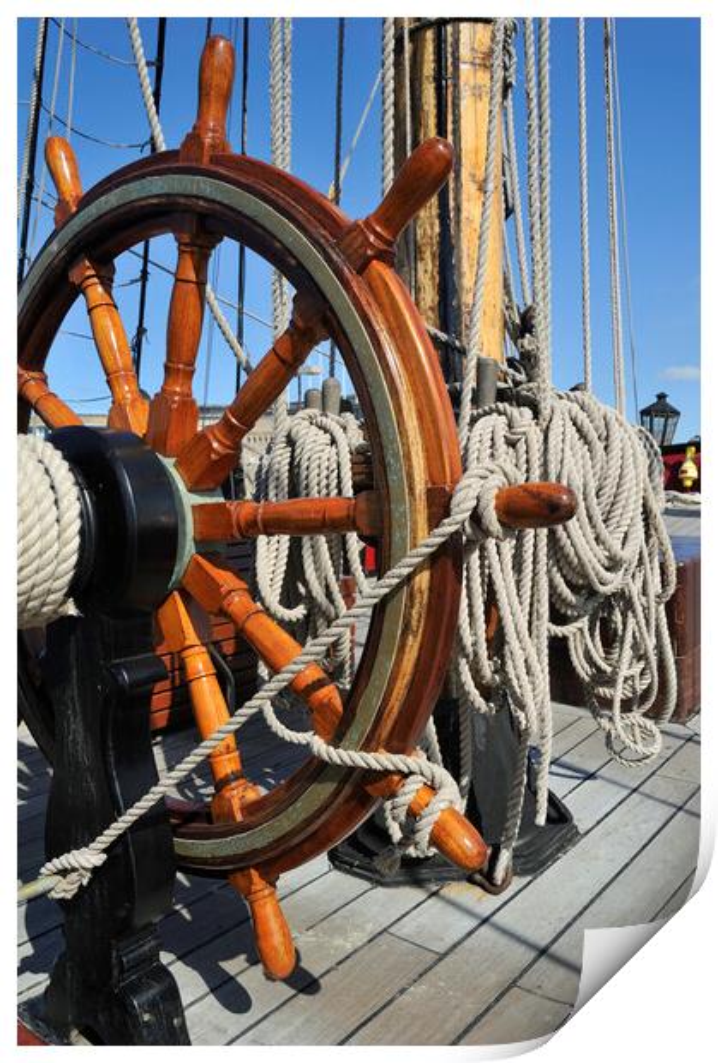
| distance camera to the thick rope near (x=263, y=700) | 2.14 m |
| depth at the surface at (x=499, y=552) | 2.48 m |
| Distance (the thick rope near (x=263, y=700), the surface at (x=633, y=835)) | 1.37 m |
| depth of the surface at (x=208, y=534) | 2.37 m |
| the surface at (x=633, y=835) depth value | 3.17 m |
